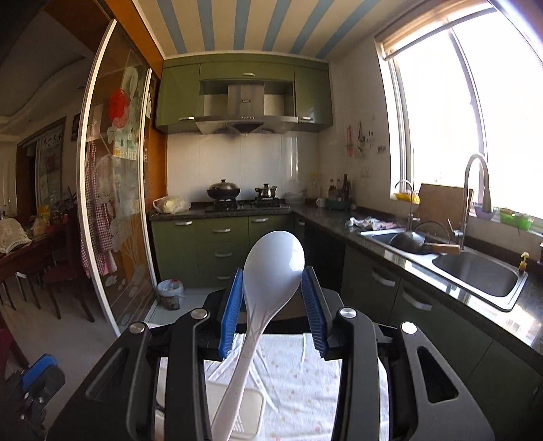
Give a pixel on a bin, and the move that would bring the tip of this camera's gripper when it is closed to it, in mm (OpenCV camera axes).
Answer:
(170, 293), offset (-843, 554, 1431)

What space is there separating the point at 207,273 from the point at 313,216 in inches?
42.38

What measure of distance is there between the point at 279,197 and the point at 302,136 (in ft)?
2.533

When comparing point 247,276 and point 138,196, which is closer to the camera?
point 247,276

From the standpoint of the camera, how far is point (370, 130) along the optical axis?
4.733 feet

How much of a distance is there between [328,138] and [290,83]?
2.371 feet

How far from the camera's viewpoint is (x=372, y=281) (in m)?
0.744

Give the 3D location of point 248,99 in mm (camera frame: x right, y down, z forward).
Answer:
(-203, -1222, 1786)

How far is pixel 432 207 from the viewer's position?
906 mm

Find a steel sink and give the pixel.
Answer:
[482, 275]

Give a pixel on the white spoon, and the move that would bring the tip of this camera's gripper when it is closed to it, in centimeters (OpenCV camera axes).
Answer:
(272, 271), offset (0.0, -0.7, -0.3)

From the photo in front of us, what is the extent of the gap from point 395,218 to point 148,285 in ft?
6.582

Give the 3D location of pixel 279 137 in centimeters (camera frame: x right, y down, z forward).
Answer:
(11.1, -98.1, 223.8)

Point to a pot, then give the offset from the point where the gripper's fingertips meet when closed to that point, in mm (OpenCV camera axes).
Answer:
[224, 190], offset (-411, -346, 1728)

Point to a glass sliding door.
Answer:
[115, 203]

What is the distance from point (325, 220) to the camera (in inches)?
53.69

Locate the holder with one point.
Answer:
(249, 407)

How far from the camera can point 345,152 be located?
1.844 meters

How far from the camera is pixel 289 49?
1555mm

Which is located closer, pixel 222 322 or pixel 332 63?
pixel 222 322

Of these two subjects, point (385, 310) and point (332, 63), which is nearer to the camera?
point (385, 310)

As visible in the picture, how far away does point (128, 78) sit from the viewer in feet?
3.179

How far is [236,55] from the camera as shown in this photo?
156.2cm
